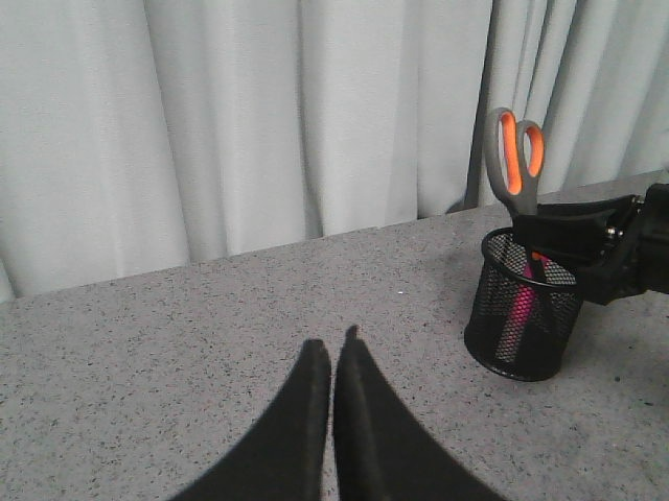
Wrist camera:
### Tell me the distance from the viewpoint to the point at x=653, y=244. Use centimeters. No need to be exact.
Estimated at 31cm.

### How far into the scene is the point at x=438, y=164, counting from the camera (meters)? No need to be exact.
Maybe 0.66m.

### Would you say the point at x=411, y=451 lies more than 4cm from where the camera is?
yes

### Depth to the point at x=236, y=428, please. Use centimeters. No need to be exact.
36cm from the camera.

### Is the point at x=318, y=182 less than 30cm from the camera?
no

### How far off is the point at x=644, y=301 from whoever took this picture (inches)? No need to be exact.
Depth: 20in.

